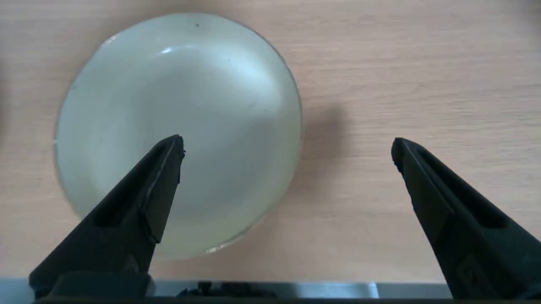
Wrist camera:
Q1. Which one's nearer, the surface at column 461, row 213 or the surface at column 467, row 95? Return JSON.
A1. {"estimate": "surface at column 461, row 213"}

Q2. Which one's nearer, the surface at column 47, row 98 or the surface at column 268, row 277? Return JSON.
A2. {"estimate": "surface at column 268, row 277"}

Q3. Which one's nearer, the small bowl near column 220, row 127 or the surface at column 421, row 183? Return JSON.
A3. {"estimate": "surface at column 421, row 183"}

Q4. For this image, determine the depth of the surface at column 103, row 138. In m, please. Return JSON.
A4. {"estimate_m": 0.19}

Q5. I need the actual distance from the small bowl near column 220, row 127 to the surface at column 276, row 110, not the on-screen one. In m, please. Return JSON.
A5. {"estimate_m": 0.04}

